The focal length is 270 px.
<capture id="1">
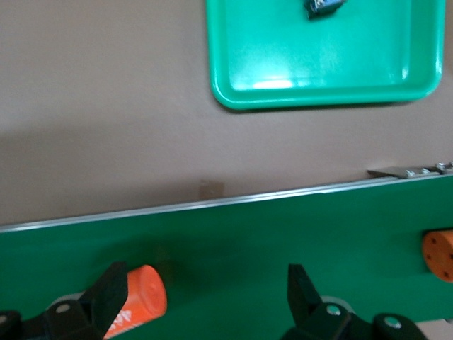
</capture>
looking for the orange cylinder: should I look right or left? right
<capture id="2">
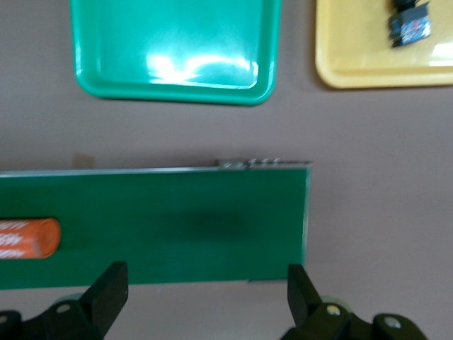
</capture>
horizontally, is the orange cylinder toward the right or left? left
